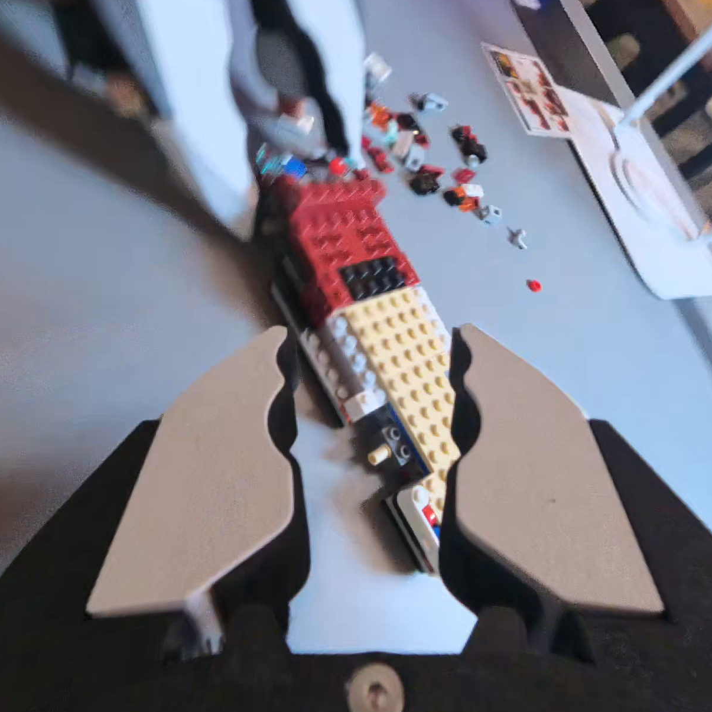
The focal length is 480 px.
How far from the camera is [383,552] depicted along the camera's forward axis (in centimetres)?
18.2

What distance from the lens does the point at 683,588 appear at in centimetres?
6.1

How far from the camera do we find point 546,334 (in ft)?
0.95

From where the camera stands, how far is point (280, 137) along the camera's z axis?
23.9 cm

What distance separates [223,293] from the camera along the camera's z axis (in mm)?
193

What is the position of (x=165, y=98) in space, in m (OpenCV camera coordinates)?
(-0.060, -0.082, 0.156)

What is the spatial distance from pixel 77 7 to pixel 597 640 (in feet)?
0.69

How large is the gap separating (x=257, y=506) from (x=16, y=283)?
0.13m

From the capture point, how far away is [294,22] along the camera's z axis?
181mm

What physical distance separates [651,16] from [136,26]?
76.79 inches

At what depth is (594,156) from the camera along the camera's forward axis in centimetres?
42.9

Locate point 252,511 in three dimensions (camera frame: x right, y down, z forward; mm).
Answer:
(-16, 24, 74)

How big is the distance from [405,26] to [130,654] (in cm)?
40.7

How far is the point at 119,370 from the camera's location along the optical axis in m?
0.16
